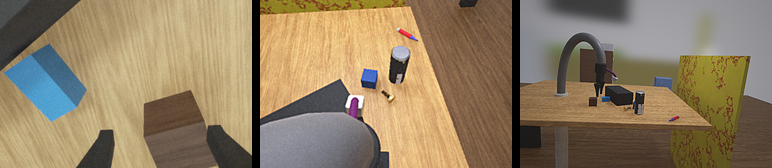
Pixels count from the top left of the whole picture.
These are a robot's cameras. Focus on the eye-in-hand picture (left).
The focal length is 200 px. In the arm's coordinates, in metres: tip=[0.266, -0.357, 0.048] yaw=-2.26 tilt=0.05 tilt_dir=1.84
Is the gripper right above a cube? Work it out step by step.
Cube: at (177, 135)
Where the gripper would land: (155, 88)
Gap right in the image ~ 0.013 m
Gap up in the image ~ -0.015 m
Image right, in the arm's axes = (cos(yaw), sin(yaw)) = (cos(-2.26), sin(-2.26)) = (-0.636, -0.772)
Image up, in the arm's axes = (-sin(yaw), cos(yaw)) = (0.772, -0.636)
Move = gap right * image right + gap up * image up = 0.013 * (-0.636, -0.772) + (-0.015) * (0.772, -0.636) = (-0.020, 0.000) m
Target = tip + move = (0.266, -0.357) + (-0.020, 0.000) = (0.246, -0.357) m
Length of the move = sqrt((-0.020)**2 + 0.000**2) = 0.02000 m
Lined up (within 0.02 m)? 0.02000 >= 0.02, so no
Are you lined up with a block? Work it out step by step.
Block: at (48, 82)
Where the gripper would land: (155, 88)
Gap right in the image ~ -0.085 m
Gap up in the image ~ 0.025 m
Image right, in the arm's axes = (cos(yaw), sin(yaw)) = (cos(-2.26), sin(-2.26)) = (-0.636, -0.772)
Image up, in the arm's axes = (-sin(yaw), cos(yaw)) = (0.772, -0.636)
Move = gap right * image right + gap up * image up = -0.085 * (-0.636, -0.772) + 0.025 * (0.772, -0.636) = (0.073, 0.050) m
Target = tip + move = (0.266, -0.357) + (0.073, 0.050) = (0.339, -0.307) m
Length of the move = sqrt(0.073**2 + 0.050**2) = 0.088 m
Lined up (within 0.02 m)? 0.088 >= 0.02, so no
